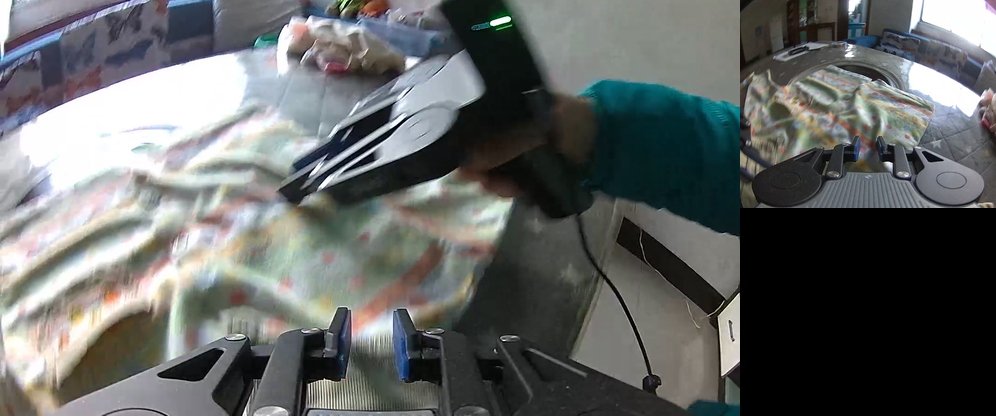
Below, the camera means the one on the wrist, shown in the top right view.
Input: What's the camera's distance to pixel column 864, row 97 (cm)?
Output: 25.1 cm.
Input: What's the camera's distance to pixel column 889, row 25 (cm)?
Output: 163.3 cm.
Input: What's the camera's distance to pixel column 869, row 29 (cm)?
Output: 184.7 cm.
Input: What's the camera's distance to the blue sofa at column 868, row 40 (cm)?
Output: 147.0 cm.
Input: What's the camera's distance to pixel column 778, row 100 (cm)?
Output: 20.2 cm.
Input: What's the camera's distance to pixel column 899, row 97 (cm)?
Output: 25.9 cm.
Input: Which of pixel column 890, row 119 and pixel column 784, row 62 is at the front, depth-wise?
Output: It looks like pixel column 890, row 119 is nearer.
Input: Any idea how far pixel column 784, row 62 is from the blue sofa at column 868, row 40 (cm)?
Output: 136.9 cm or so.
